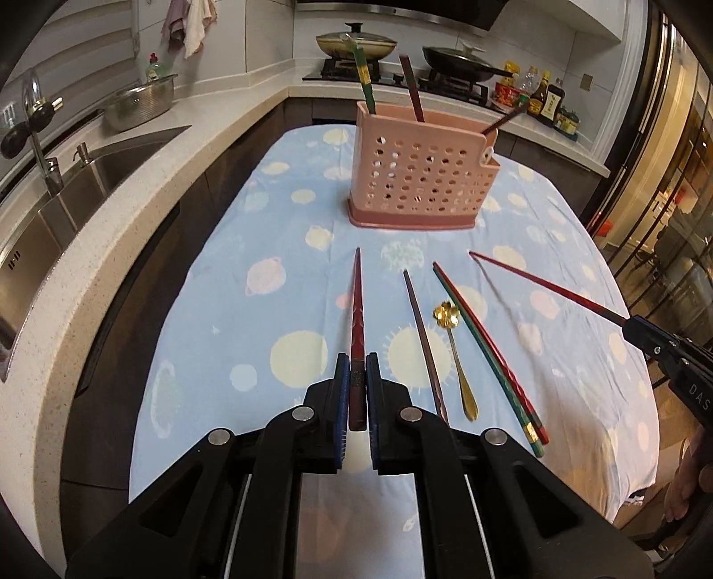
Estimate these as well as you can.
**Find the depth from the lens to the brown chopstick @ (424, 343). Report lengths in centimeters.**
24.7 cm

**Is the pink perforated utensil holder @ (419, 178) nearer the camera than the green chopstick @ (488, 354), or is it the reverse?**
the green chopstick

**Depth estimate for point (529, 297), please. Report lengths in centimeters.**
29.7 cm

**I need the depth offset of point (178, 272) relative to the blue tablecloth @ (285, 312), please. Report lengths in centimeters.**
10.9 cm

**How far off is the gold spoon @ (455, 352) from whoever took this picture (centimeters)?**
24.5 cm

